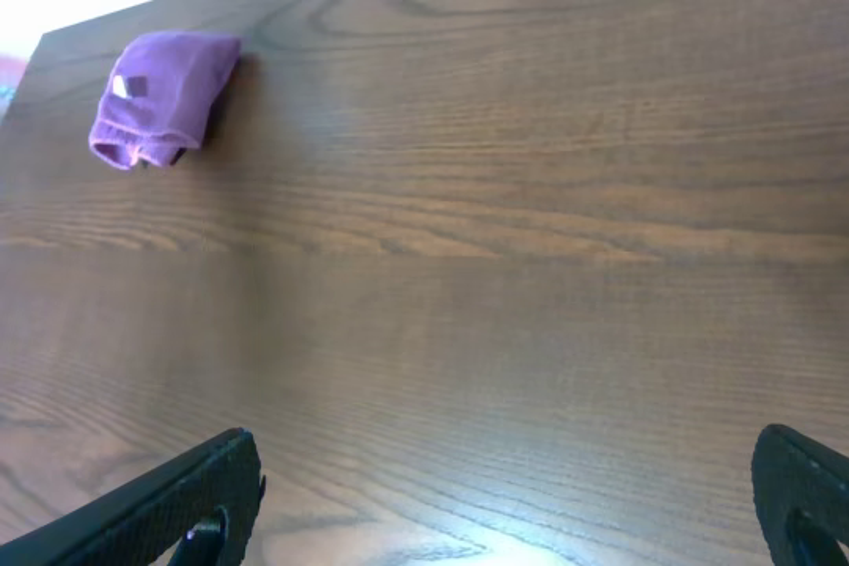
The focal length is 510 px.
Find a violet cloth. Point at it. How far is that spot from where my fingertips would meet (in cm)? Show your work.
Where the fingertips would meet: at (497, 468), depth ≈ 9.5 cm
Violet cloth: at (173, 68), depth ≈ 50.4 cm
Ahead = object depth − fingertip depth = 50.4 − 9.5 = 40.9 cm
Right of the fingertips ≈ -32.4 cm
Down from the fingertips ≈ -24.7 cm
Total distance = √(ahead² + right² + down²) = √(40.9² + (-32.4)² + (-24.7)²) = 57.7 cm
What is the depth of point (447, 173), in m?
0.383
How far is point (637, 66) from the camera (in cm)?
34.5
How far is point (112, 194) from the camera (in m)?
0.563
